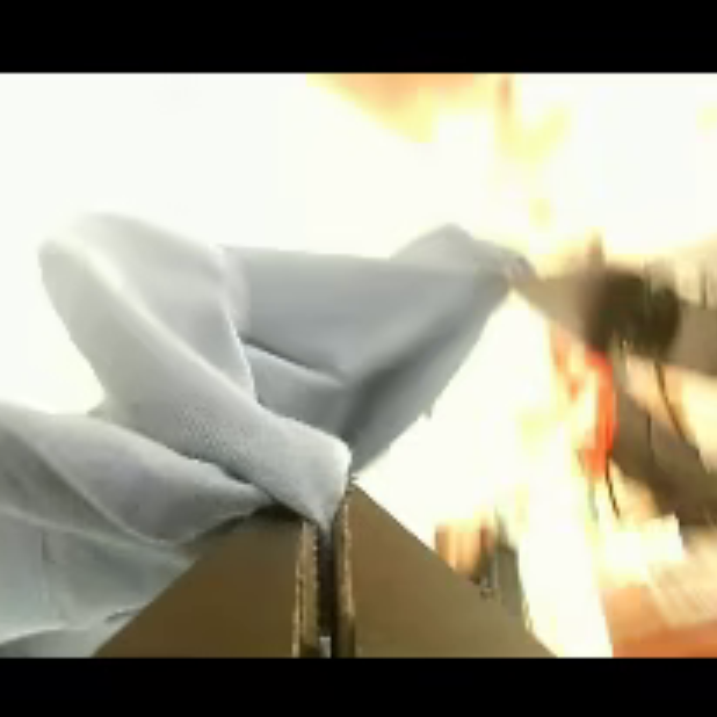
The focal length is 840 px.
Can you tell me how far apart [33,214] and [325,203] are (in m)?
0.393

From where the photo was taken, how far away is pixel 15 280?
0.484 metres

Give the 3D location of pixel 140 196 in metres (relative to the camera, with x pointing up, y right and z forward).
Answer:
(0.119, -0.159, 0.611)

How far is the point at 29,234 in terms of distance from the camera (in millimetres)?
504

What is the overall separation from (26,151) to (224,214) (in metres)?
0.204

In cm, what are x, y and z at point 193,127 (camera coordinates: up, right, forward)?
(19.1, -13.6, 69.1)

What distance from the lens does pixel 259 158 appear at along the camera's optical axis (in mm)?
770

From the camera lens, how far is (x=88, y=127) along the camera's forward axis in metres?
0.580

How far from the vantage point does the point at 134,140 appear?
2.034 ft

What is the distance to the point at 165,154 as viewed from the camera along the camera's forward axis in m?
0.651

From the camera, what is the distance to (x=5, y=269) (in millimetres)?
479

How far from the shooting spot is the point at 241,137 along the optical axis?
75.3 centimetres

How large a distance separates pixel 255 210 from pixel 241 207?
0.83 inches

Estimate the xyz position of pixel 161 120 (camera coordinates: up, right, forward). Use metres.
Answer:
(0.187, -0.154, 0.657)

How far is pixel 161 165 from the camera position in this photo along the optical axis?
0.642 meters

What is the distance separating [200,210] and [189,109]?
0.091 meters
